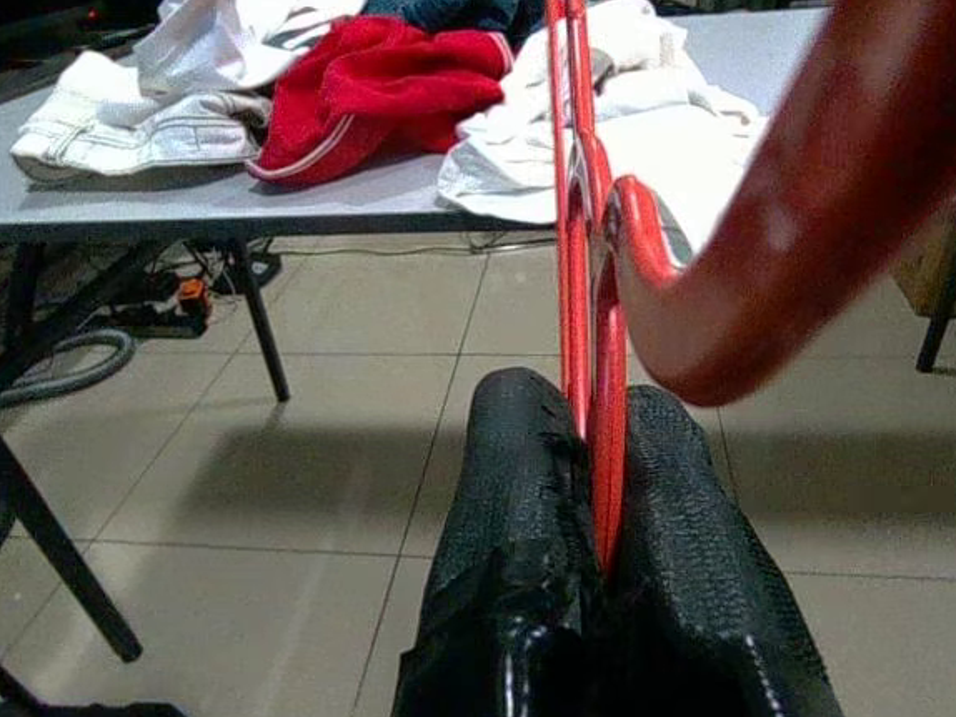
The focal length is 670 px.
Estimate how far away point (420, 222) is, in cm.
44.8
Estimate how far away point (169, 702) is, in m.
0.929
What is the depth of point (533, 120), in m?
0.560
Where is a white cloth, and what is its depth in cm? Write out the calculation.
Location: (67, 140)
Edges: (27, 120), (261, 98)
Span in pixels = sqrt((261 - 27)^2 + (120 - 98)^2) = 235 px
Physical span ≈ 17.6 cm
Distance = focal length * physical span / span in pixels = 670 * 17.6 / 235 = 50.2 cm
